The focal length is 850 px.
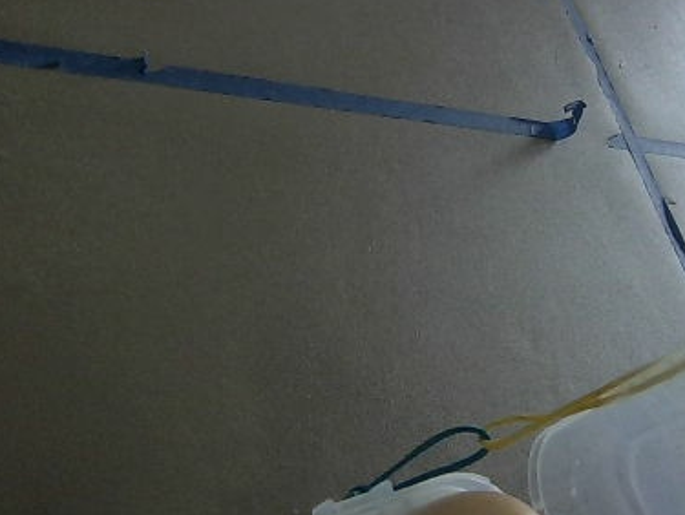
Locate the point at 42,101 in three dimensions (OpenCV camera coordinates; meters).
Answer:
(-0.096, -0.050, 0.284)

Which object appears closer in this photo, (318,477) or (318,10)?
(318,477)

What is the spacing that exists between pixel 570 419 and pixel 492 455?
75mm

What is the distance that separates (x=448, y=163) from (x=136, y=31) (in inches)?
5.37

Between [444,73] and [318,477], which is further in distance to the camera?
[444,73]

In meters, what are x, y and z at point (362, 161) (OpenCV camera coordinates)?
(0.008, -0.039, 0.341)

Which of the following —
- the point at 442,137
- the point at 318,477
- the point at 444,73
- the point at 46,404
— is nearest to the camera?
the point at 46,404

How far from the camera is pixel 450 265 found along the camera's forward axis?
0.336 meters

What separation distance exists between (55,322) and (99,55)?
104 mm

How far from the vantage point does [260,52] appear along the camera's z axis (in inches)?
13.52

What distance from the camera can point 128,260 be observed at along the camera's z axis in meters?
0.270

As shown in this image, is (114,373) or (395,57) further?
(395,57)

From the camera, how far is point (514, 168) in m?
0.386

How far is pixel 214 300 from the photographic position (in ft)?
0.911

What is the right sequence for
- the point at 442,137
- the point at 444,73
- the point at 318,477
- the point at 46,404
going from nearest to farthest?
the point at 46,404 → the point at 318,477 → the point at 442,137 → the point at 444,73

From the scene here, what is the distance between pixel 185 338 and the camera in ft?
0.872

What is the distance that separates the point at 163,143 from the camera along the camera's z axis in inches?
11.75

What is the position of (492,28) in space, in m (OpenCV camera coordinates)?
(0.078, -0.120, 0.438)

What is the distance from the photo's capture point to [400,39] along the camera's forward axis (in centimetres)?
39.3

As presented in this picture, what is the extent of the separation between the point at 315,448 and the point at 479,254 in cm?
11.9

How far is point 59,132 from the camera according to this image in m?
0.281

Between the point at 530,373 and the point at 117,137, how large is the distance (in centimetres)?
17.4

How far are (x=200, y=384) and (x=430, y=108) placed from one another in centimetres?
17.7
